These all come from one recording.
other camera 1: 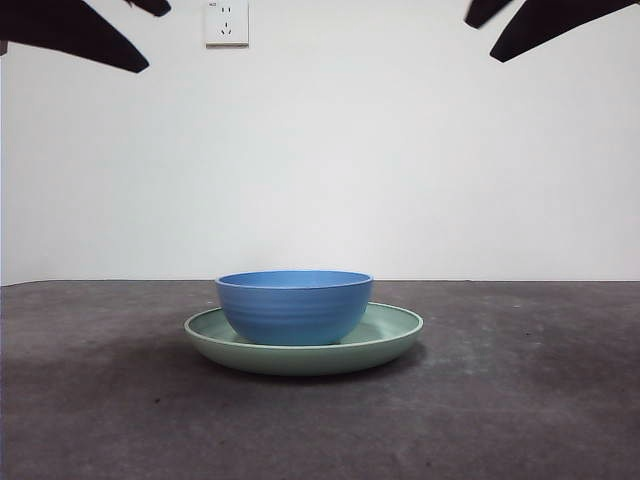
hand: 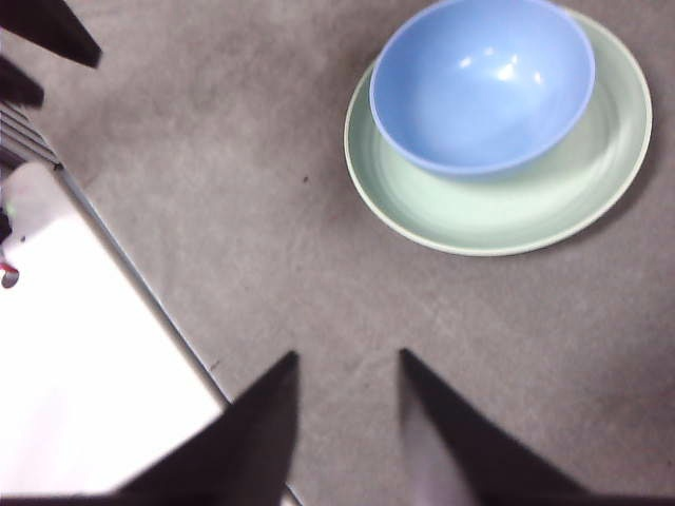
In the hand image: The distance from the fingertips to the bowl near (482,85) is 29 centimetres.
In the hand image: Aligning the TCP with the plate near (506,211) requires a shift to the right.
